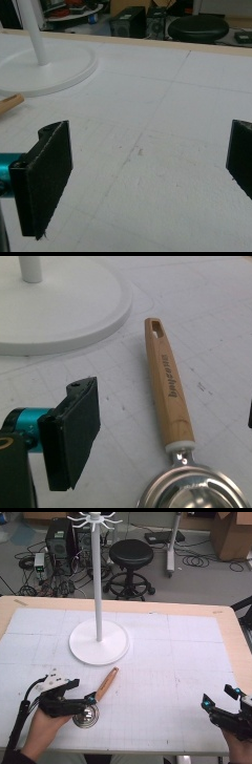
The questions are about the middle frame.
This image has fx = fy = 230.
1. Tell me the distance between the camera and the spoon at (177, 429). (in centimetres) Use a full sentence.
In this image, the depth of the spoon at (177, 429) is roughly 14.6 cm.
2. what depth is the point at (97, 482) at
(in centimetres) Use a full sentence.
The point at (97, 482) is at a depth of 13.5 cm.
3. What's nearer the camera in this picture, the point at (27, 384) or the point at (30, 449)? Use a full sentence.
Between the point at (27, 384) and the point at (30, 449), the one that comes first in depth is the point at (30, 449).
4. how far the point at (30, 449) from the point at (197, 392)
(in centimetres) Use a full sentence.
The point at (197, 392) lies at a distance from the point at (30, 449) of about 14.7 cm.
5. Find the distance between the point at (176, 304) and the camera. (in centimetres) Use a full sentence.
From the lens, the point at (176, 304) is about 28.4 cm away.
6. Please give distance of the point at (27, 384) from the spoon at (177, 429). (in centimetres) Use a full sentence.
Measured in 3D, the distance from the point at (27, 384) to the spoon at (177, 429) is 11.2 cm.
7. How much further from the camera does the point at (197, 392) appear to be than the point at (119, 419)? (in centimetres) Use a full sentence.
Measured from the camera, the point at (197, 392) sits behind the point at (119, 419) by 2.7 cm.
8. Say the depth of the point at (218, 480). (in centimetres) Use a full sentence.
The distance from the camera to the point at (218, 480) is 13.7 cm.
